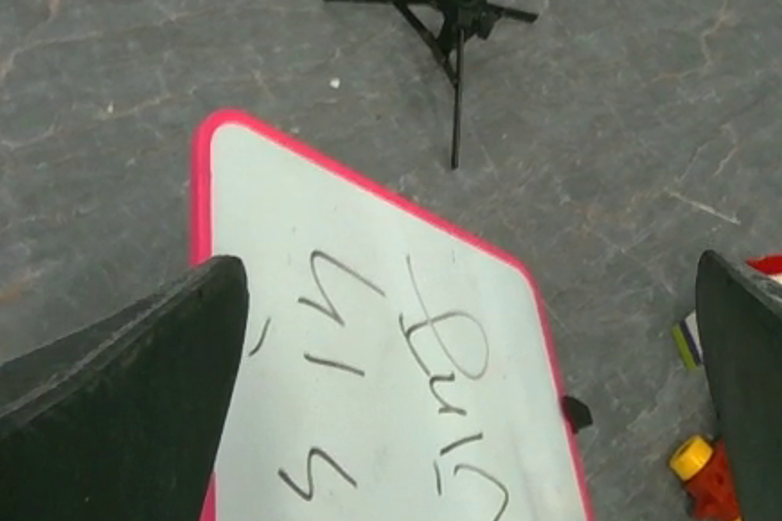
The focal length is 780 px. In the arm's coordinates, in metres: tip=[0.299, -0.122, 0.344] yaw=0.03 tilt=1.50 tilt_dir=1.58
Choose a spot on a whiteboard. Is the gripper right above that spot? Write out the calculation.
Whiteboard: at (399, 493)
Going straight down, the gripper lands at: (345, 485)
Error right in the image: about 0.024 m
Error up in the image: about 0.004 m
Image right, in the arm's axes = (cos(yaw), sin(yaw)) = (cos(0.03), sin(0.03)) = (1.000, 0.030)
Image up, in the arm's axes = (-sin(yaw), cos(yaw)) = (-0.030, 1.000)
Move = error right * image right + error up * image up = 0.024 * (1.000, 0.030) + 0.004 * (-0.030, 1.000) = (0.024, 0.005) m
New position = tip + move = (0.299, -0.122) + (0.024, 0.005) = (0.323, -0.117) m
Length of the move = sqrt(0.024^2 + 0.005^2) = 0.025 m
Lined up (within 0.02 m)? 0.025 >= 0.02, so no
